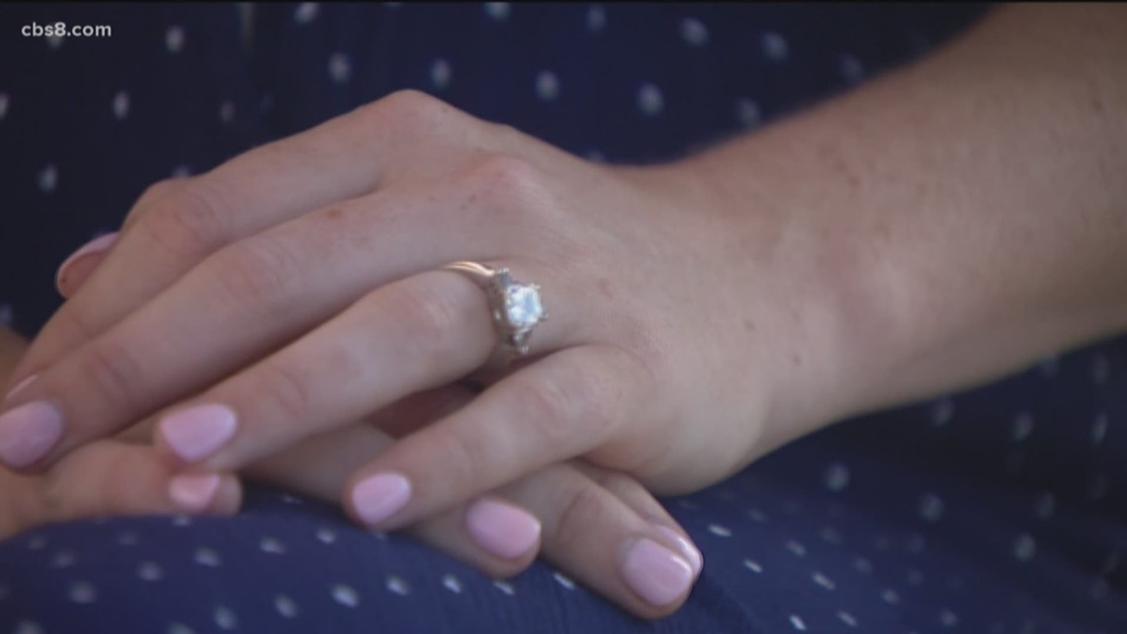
Query: Which object lies further away from the lens, the surface at <1033, 436> or the ring band at <506, 304>? Answer in a sentence.
Result: Out of the surface at <1033, 436> and the ring band at <506, 304>, the one further from the camera is the surface at <1033, 436>.
Query: what is distance of the surface at <1125, 121> to the camera
Answer in a sentence.
Result: The surface at <1125, 121> is at a depth of 41.8 centimeters.
Query: Estimate, in the real 3D scene, the distance from the ring band at <506, 304> to the surface at <1033, 436>. Answer in a sentence.
Result: Measured in 3D, the distance from the ring band at <506, 304> to the surface at <1033, 436> is 13.7 centimeters.
Query: Give the depth of the surface at <983, 530> relative to the camera. Answer in a sentence.
Result: The camera sees the surface at <983, 530> at a depth of 41.7 centimeters.
Query: Find the real distance, not the image one, between the surface at <983, 530> and the surface at <1125, 121>. Answer in a sentence.
Result: The distance separating the surface at <983, 530> and the surface at <1125, 121> is roughly 8.6 centimeters.
Query: If I'm looking through this camera, how far away is the surface at <222, 95>? Answer in a sentence.
Result: Measured from the camera, the surface at <222, 95> is 44.2 centimeters away.
